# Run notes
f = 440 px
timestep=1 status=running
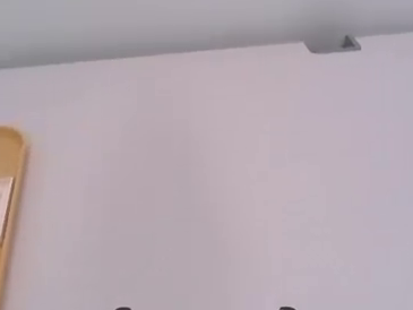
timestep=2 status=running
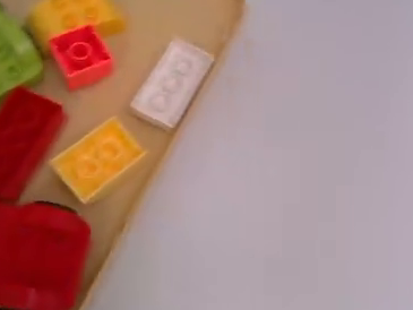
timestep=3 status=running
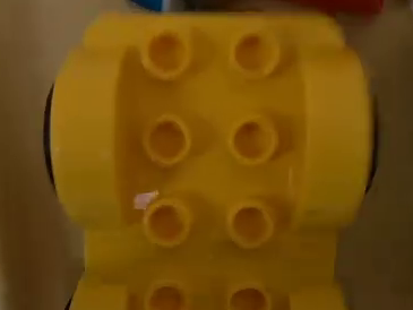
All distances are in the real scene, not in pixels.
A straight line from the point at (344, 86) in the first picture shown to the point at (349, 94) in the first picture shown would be 15 millimetres long.
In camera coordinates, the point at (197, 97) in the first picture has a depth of 488 millimetres.
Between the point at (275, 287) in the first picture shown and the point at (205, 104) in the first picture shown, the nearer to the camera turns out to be the point at (275, 287) in the first picture shown.
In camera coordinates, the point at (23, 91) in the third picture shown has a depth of 107 millimetres.
